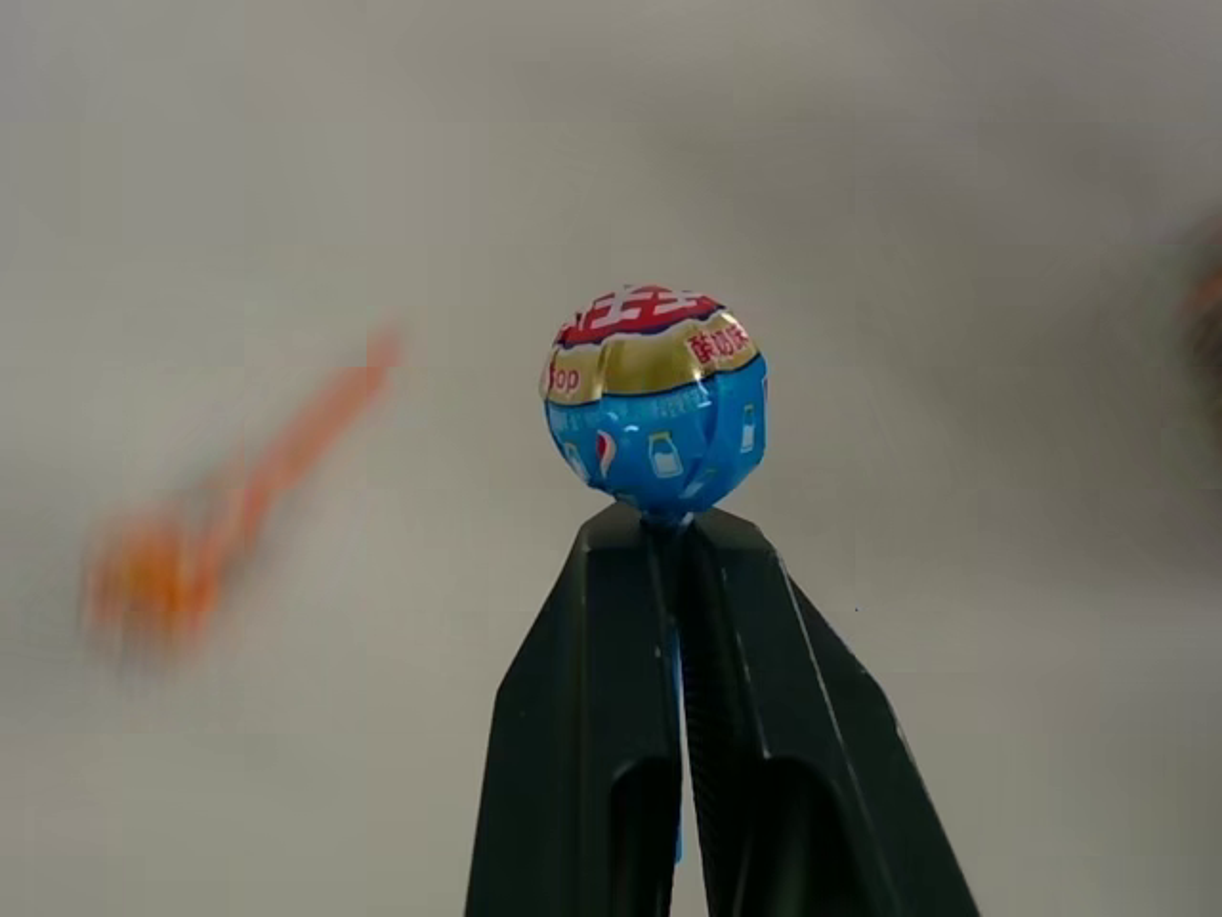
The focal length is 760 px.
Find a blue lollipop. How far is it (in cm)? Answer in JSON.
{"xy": [653, 400], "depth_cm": 8.2}
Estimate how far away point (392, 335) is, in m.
0.199
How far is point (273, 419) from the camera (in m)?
0.194
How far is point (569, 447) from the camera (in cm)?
8.8
